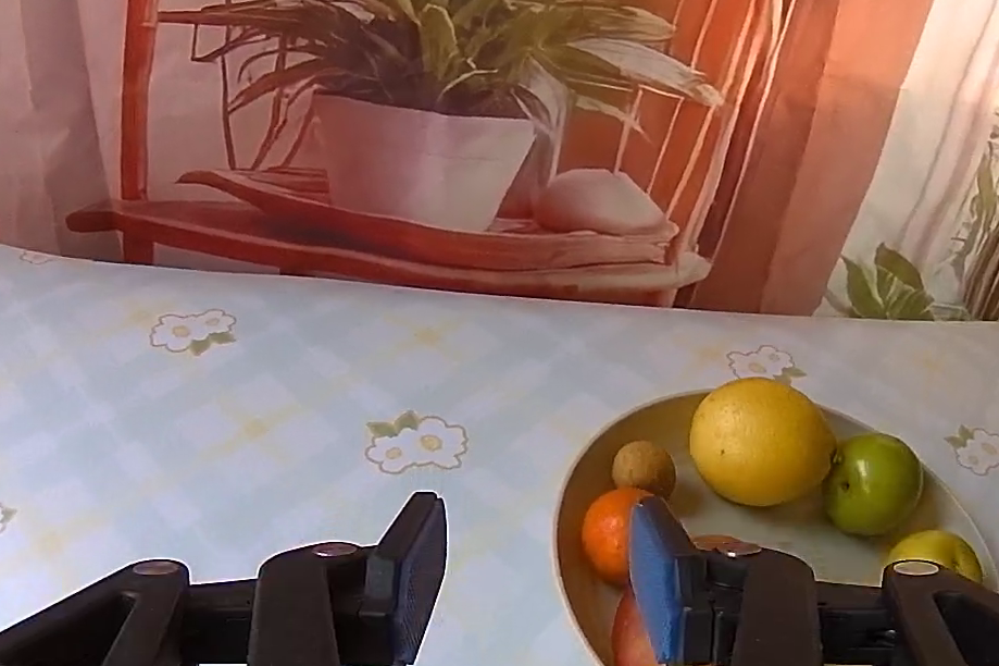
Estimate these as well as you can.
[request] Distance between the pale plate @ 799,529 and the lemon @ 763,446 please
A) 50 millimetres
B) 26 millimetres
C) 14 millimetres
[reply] A
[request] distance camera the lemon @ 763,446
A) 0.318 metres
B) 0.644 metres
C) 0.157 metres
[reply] A
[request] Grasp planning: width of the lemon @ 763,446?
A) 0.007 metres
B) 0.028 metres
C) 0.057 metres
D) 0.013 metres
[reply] C
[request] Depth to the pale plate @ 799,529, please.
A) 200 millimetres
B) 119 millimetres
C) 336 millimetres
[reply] C
